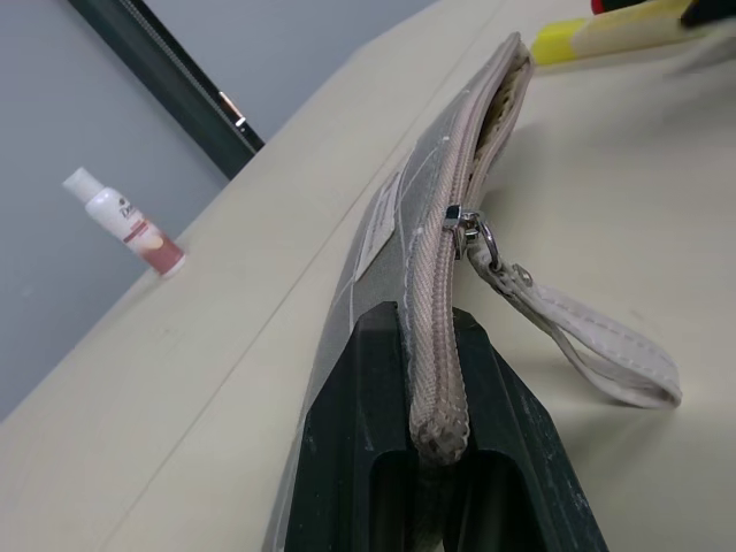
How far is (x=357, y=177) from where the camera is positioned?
371 mm

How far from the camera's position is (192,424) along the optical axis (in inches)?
9.98

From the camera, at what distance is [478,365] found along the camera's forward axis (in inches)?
2.69

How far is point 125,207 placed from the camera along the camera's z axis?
0.486 metres

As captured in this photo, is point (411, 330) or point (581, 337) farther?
point (581, 337)

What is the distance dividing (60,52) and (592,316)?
99.9 cm

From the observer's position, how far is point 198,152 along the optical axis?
3.093ft

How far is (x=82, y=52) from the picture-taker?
0.810m

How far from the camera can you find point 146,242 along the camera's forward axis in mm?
500

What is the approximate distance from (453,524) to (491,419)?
17 millimetres

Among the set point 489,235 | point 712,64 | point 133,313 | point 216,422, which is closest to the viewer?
point 489,235

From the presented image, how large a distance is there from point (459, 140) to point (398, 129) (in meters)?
0.300

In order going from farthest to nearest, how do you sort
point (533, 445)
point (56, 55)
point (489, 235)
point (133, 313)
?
point (56, 55), point (133, 313), point (489, 235), point (533, 445)

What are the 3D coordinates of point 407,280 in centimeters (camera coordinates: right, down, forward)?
(0.7, 0.0, 8.1)

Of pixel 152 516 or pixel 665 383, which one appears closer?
pixel 665 383

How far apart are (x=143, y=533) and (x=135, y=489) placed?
39 millimetres

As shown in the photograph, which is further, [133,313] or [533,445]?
[133,313]

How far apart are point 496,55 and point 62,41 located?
925 mm

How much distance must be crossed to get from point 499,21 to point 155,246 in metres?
0.432

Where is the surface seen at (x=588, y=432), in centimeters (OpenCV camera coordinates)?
(5.4, 3.8, 11.0)

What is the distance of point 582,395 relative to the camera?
116 mm

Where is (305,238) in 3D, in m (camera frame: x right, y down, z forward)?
(-0.047, -0.030, 0.346)

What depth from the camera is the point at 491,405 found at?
0.205ft
